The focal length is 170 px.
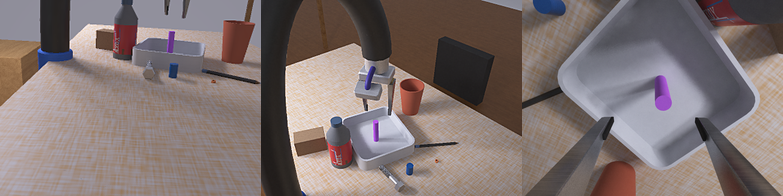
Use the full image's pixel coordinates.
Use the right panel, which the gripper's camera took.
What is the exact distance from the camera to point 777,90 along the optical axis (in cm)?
24.4

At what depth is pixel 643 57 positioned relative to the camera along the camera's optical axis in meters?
0.23

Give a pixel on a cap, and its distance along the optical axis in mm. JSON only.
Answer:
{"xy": [550, 6], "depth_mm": 178}

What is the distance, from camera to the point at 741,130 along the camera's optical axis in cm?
27.0

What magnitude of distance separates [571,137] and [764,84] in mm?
311

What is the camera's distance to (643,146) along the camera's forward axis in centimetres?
25.9

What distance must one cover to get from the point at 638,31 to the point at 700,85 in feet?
0.37

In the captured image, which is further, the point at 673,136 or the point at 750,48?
the point at 673,136

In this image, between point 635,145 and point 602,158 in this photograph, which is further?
point 602,158

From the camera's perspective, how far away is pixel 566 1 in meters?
0.20

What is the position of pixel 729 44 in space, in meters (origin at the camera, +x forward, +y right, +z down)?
(0.221, 0.101, -0.070)

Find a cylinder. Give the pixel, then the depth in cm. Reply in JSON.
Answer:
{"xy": [661, 94], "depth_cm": 16.5}

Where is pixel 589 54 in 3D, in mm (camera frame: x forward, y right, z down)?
(224, -84, -59)

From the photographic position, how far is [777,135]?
10.78 inches

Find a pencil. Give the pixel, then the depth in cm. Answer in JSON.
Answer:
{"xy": [541, 98], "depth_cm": 24.2}

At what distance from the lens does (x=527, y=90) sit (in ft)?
0.81

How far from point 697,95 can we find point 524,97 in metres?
0.26

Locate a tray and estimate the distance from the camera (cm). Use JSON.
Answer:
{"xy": [646, 54], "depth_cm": 22.3}

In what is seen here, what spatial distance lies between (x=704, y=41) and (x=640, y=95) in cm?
11.3

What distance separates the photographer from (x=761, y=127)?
26.8 cm

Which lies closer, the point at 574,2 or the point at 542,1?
the point at 542,1
